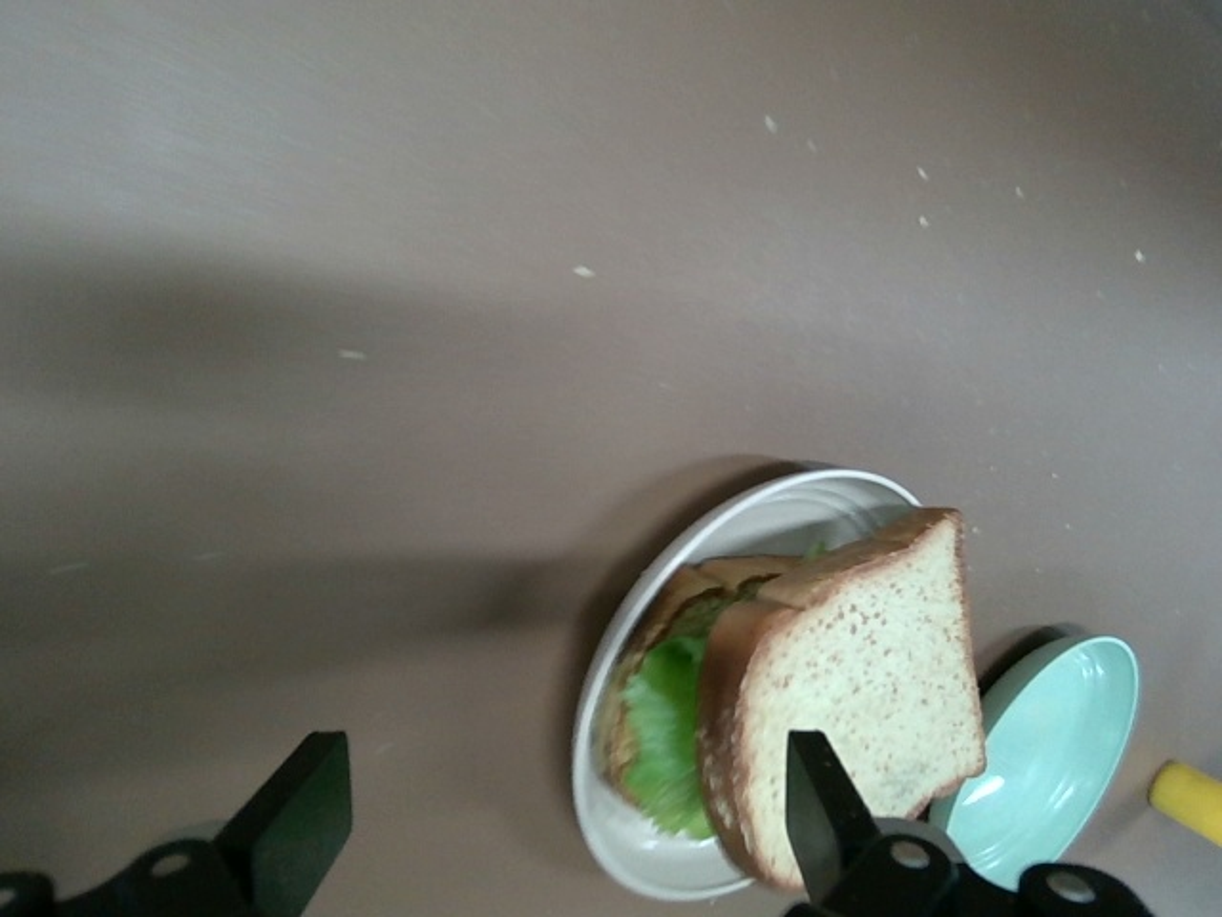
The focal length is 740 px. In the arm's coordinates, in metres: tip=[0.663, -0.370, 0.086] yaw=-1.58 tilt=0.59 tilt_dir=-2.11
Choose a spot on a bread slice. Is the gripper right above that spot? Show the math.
Bread slice: at (850, 648)
Spot straight below the gripper: (438, 567)
Gap right in the picture ≈ 0.116 m
Gap up in the picture ≈ -0.032 m
Picture right, in the arm's axes = (cos(yaw), sin(yaw)) = (cos(-1.58), sin(-1.58)) = (-0.009, -1.000)
Picture up, in the arm's axes = (-sin(yaw), cos(yaw)) = (1.000, -0.009)
Move = gap right × picture right + gap up × picture up = 0.116 × (-0.009, -1.000) + (-0.032) × (1.000, -0.009) = (-0.033, -0.116) m
Target = tip + move = (0.663, -0.370) + (-0.033, -0.116) = (0.630, -0.486) m
Distance to move = √((-0.033)² + (-0.116)²) = 0.121 m
Lined up (within 0.02 m)? 0.121 ≥ 0.02, so no
